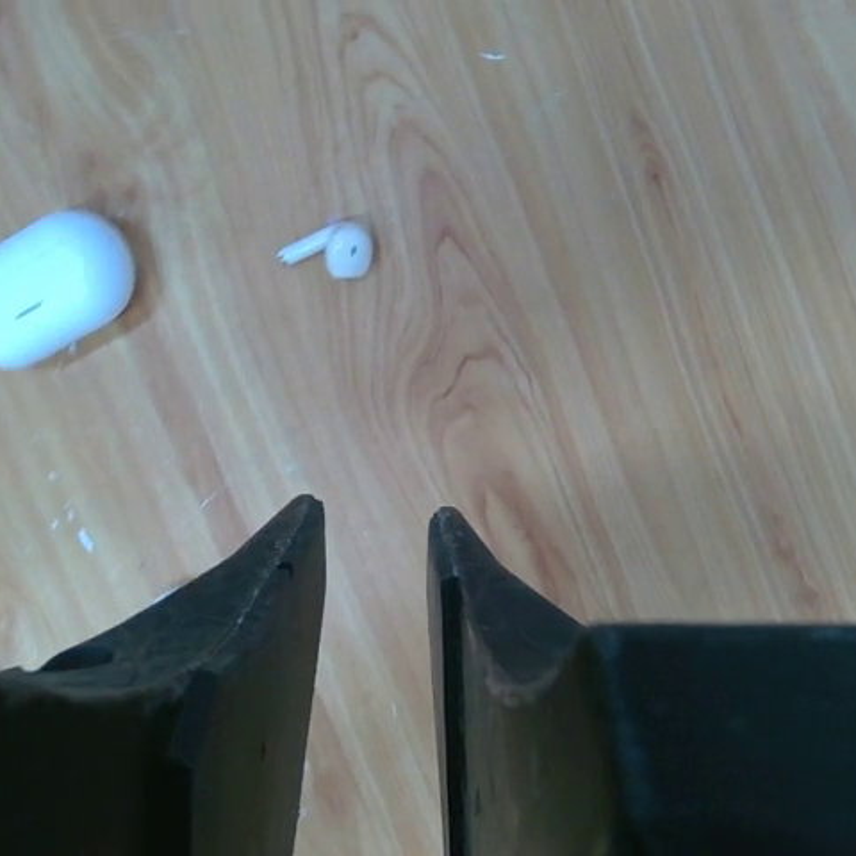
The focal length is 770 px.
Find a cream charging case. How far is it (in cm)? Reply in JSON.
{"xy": [41, 289], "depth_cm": 24.7}
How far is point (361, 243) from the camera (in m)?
0.24
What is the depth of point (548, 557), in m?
0.26
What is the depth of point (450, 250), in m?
0.25
